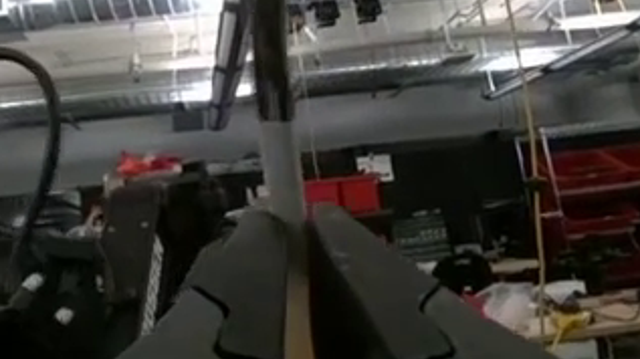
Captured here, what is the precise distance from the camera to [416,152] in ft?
16.442

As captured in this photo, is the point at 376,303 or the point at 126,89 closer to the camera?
the point at 376,303

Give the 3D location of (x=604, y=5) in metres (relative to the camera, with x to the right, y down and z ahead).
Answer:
(2.158, -1.353, 5.217)

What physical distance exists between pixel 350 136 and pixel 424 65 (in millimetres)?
797

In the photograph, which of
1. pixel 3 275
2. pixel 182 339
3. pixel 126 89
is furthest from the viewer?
pixel 126 89

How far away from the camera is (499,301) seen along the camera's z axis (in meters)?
2.365

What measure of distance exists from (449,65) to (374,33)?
634 mm

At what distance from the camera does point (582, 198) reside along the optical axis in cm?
426.2

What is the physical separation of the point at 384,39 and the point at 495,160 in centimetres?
123.2

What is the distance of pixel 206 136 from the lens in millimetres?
5145

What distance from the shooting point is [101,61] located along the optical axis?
470.6cm

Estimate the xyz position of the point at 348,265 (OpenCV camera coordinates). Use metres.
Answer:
(0.003, 0.010, 0.083)

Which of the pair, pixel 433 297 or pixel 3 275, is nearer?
pixel 433 297

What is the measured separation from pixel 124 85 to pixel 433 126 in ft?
8.014

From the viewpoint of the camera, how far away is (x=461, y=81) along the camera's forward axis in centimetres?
538.9

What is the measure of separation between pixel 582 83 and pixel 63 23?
13.504 feet

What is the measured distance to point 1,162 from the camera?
4952mm

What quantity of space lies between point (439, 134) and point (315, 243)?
5.247 m

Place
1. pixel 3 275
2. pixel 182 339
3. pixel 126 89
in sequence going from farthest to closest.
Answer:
1. pixel 126 89
2. pixel 3 275
3. pixel 182 339

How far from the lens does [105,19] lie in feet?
12.849

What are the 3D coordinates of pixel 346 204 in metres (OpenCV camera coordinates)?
(0.081, 0.083, 2.305)

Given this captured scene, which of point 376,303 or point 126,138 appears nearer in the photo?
point 376,303

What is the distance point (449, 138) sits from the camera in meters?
5.109
